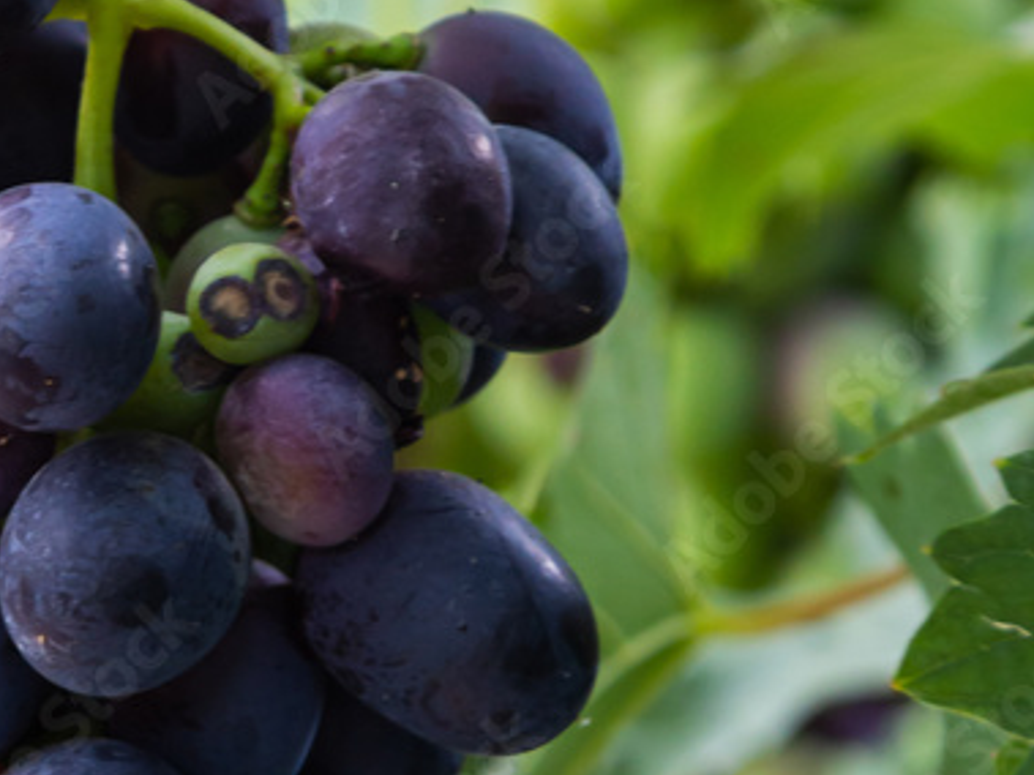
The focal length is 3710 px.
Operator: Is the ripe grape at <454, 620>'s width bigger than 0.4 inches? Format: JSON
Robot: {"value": true}
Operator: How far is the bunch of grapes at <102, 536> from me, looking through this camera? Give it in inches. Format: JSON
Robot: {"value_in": 11.7}
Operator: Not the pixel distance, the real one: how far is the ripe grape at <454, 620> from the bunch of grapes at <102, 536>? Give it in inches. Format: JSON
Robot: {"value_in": 1.3}
